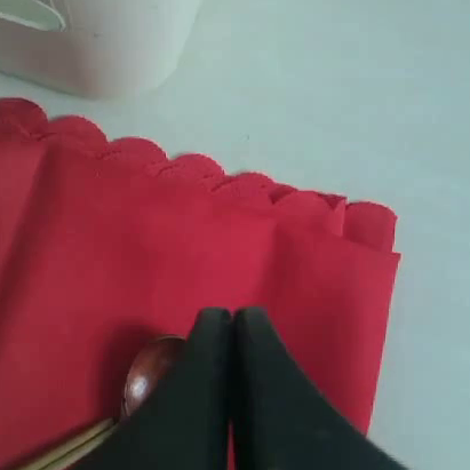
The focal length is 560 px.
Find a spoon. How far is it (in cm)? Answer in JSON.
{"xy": [156, 358], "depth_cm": 29.6}
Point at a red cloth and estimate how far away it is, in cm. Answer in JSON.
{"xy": [100, 243], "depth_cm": 31.8}
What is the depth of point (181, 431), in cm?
7.2
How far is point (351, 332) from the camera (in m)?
0.313
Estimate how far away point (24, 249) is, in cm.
31.4
